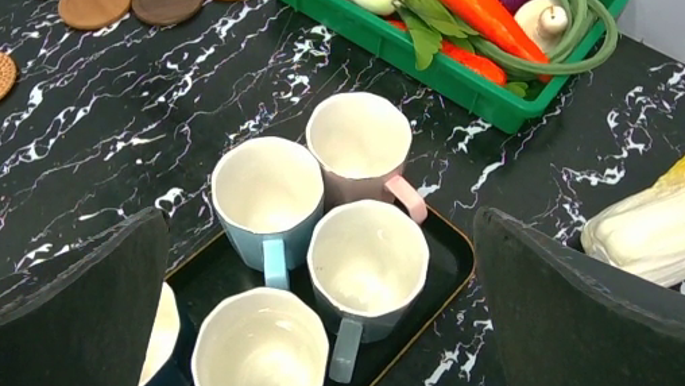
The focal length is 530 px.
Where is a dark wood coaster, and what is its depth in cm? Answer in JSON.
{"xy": [166, 0], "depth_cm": 66.5}
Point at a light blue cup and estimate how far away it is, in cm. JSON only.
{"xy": [267, 182], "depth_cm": 41.5}
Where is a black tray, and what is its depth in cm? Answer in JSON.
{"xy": [213, 274], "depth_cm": 46.3}
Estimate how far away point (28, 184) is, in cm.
52.1
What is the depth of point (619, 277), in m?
0.093
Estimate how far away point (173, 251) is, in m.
0.483
